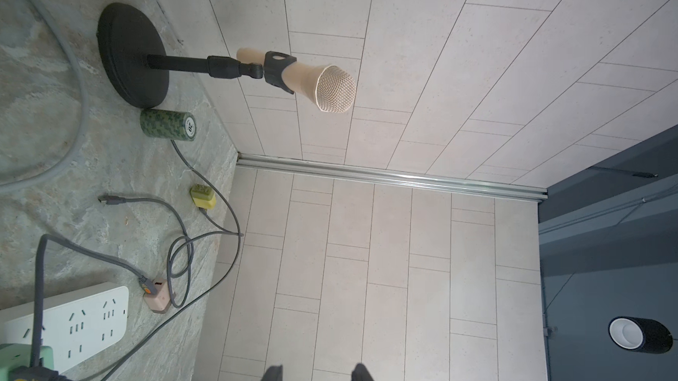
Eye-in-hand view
<question>Which is nearer to bumping into the bottom border of the picture: the white power strip or the green roll?</question>
<answer>The white power strip.</answer>
<question>For 'the gripper does not have the green charger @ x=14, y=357 on its ___ side' to be accurate in the camera view, which word goes in the blank, left or right?</question>
<answer>Right.</answer>
<question>Should a centred tool travel towards or away from the left side of the frame to grab the white power strip?</question>
<answer>Towards.</answer>
<question>Using a depth slice that isolates whichever of the green charger and the white power strip is nearer, would the slice contain the white power strip?</question>
<answer>No.</answer>
<question>If the camera focused exactly on the green charger, would the white power strip be blurred because it lies behind the focus or in front of the focus?</question>
<answer>Behind the focus.</answer>
<question>Suppose the gripper picks items starting from the bottom of the frame and working up. Which of the green charger or the green roll does it pick first?</question>
<answer>The green charger.</answer>
